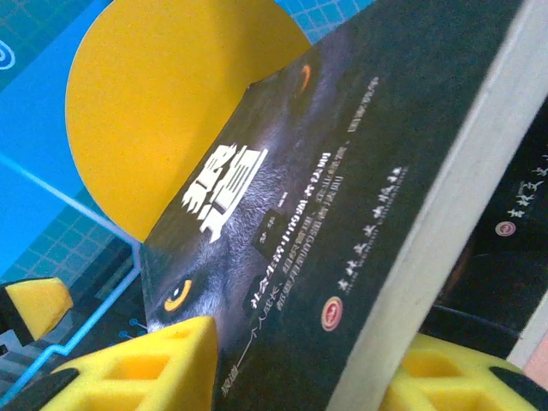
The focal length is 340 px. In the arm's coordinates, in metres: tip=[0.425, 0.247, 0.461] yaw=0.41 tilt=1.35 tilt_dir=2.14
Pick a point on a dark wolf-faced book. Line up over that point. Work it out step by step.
Dark wolf-faced book: pixel (317, 230)
Going straight down, the gripper lands at: (280, 333)
Gap right in the picture ≈ 0.025 m
Gap up in the picture ≈ 0.008 m
Picture right, in the arm's axes = (cos(yaw), sin(yaw)) = (cos(0.41), sin(0.41)) = (0.917, 0.399)
Picture up, in the arm's axes = (-sin(yaw), cos(yaw)) = (-0.399, 0.917)
Move = gap right · picture right + gap up · picture up = 0.025 · (0.917, 0.399) + 0.008 · (-0.399, 0.917) = (0.020, 0.017) m
New position = tip + move = (0.425, 0.247) + (0.020, 0.017) = (0.445, 0.264) m
Distance to move = √(0.020² + 0.017²) = 0.026 m
Lined up already (within 0.02 m)? 0.026 ≥ 0.02, so no
